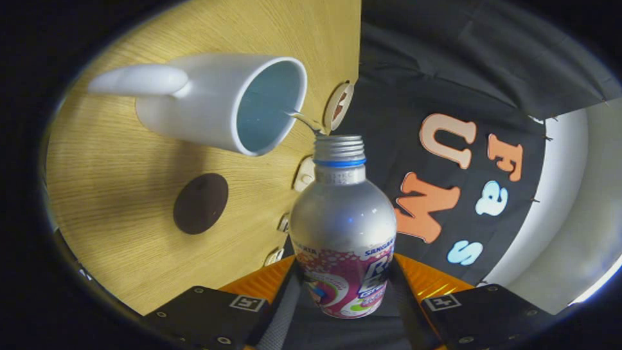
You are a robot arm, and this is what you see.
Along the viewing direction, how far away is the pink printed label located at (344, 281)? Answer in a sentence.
Along the camera's viewing axis, the pink printed label located at (344, 281) is 11.1 centimeters out.
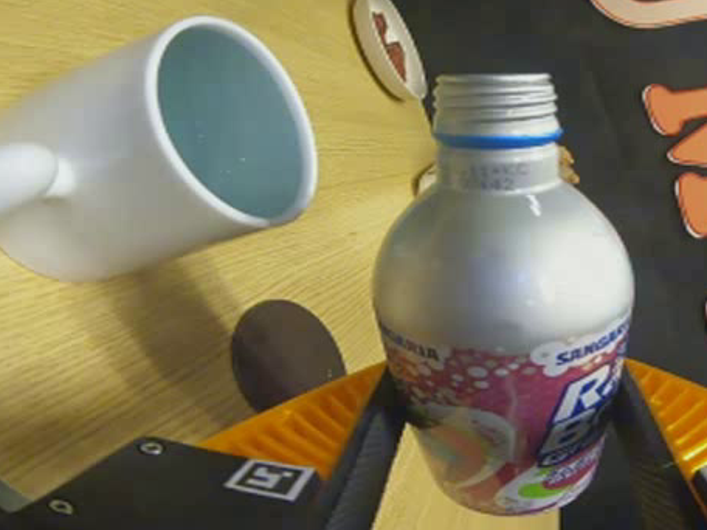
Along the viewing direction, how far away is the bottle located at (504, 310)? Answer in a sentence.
Along the camera's viewing axis, the bottle located at (504, 310) is 10.0 centimeters out.
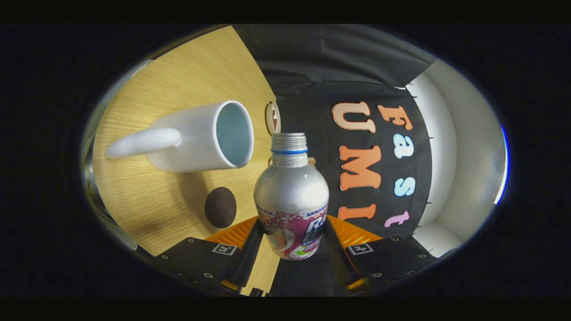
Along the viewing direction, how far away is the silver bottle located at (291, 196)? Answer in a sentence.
Along the camera's viewing axis, the silver bottle located at (291, 196) is 10.1 centimeters out.
